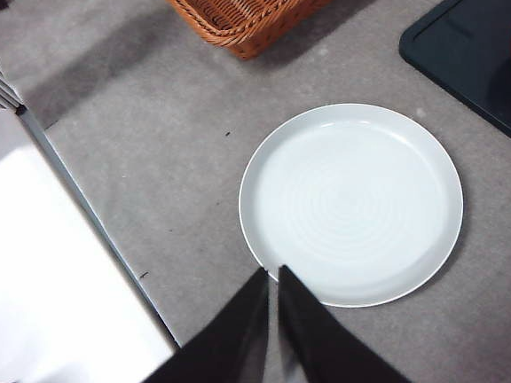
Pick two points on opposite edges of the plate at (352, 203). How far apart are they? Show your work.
Physical span ~ 18.7 cm
Edge pixels: (253, 152), (449, 254)
Span in the image = sqrt((449 - 253)**2 + (254 - 152)**2) = 221 px
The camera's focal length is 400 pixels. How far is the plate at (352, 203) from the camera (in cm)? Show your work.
Distance from the camera = focal length * physical span / span in the image = 400 * 18.7 / 221 = 33.8 cm
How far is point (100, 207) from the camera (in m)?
0.403
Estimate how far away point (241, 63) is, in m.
0.445
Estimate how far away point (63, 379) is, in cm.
33.9
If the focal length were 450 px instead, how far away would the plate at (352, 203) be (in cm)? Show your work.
Distance from the camera = focal length * physical span / span in the image = 450 * 18.7 / 221 = 38.1 cm
